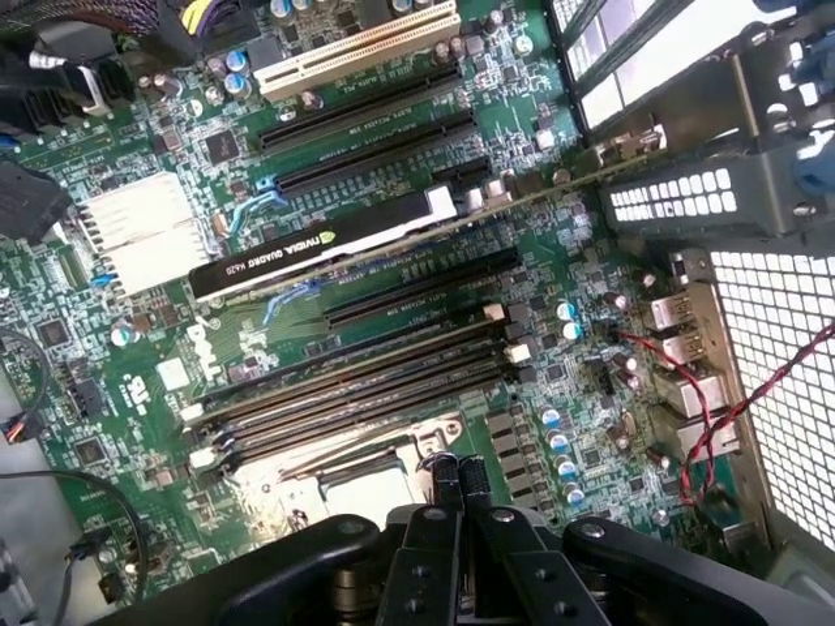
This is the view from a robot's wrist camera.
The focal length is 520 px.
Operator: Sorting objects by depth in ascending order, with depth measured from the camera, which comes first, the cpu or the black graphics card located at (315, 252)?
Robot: the black graphics card
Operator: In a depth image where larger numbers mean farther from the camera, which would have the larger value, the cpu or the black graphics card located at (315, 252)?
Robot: the cpu
